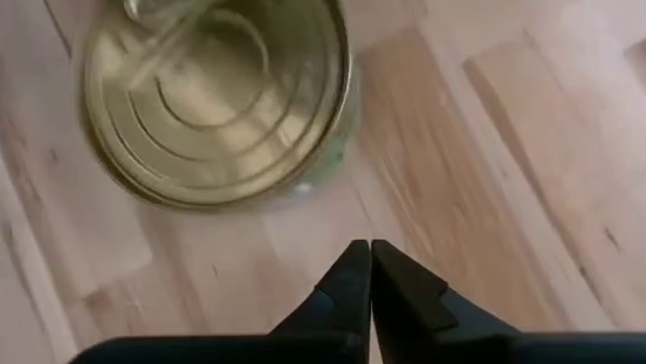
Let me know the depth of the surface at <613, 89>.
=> Looks like 12.0 cm.
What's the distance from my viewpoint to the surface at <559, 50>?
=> Its depth is about 12.4 cm.
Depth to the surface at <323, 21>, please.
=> It's roughly 12.3 cm from the lens.
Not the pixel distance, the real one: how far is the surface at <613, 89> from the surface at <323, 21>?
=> I get 9.8 cm.
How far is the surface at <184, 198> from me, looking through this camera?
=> Looks like 13.1 cm.
